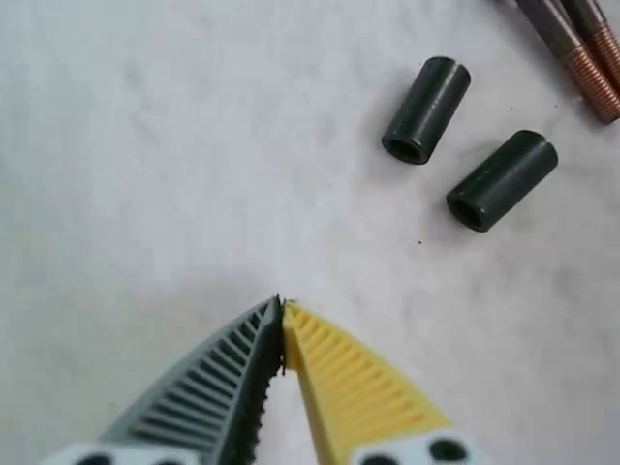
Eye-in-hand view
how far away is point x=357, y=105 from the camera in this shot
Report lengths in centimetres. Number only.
16.4
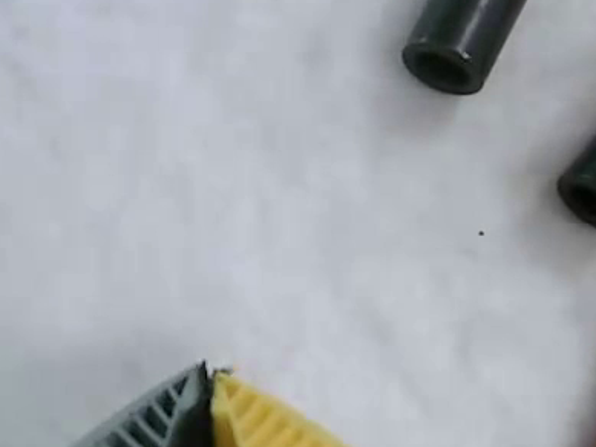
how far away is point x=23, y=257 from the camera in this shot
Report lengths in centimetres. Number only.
15.0
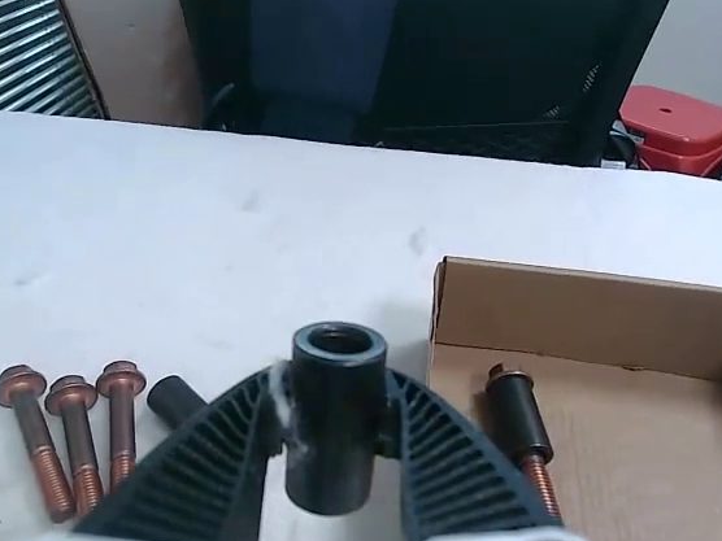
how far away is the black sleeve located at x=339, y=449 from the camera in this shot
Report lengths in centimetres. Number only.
11.9
